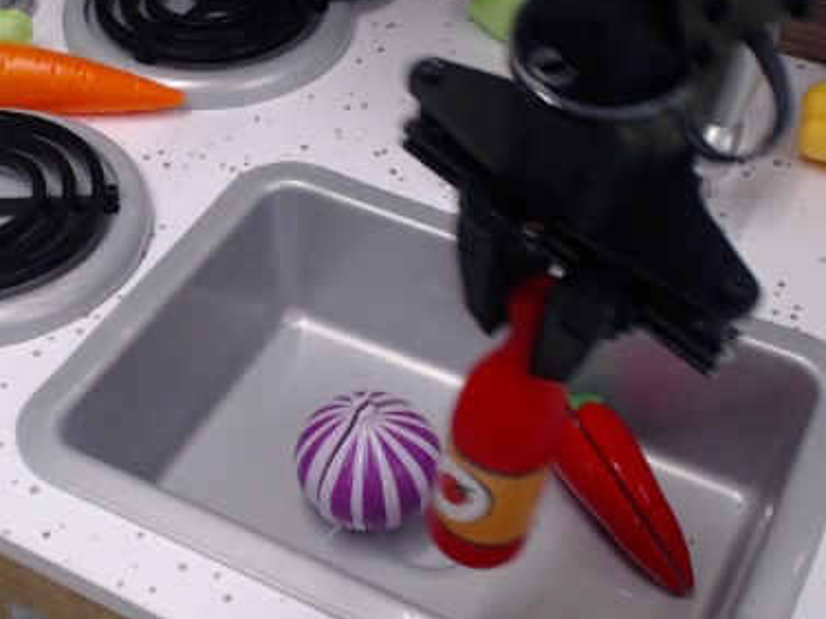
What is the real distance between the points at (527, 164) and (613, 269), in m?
0.034
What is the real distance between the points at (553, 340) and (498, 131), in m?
0.057
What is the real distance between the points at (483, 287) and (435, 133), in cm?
4.3
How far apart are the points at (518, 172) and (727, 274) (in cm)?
5.3
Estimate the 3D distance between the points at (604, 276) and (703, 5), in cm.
8.8
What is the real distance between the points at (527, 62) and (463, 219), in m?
0.069
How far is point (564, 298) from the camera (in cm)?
32.7
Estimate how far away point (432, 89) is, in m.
0.331
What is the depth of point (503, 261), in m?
0.354
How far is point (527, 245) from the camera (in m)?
0.361
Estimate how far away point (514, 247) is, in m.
0.354
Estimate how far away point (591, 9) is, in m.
0.258
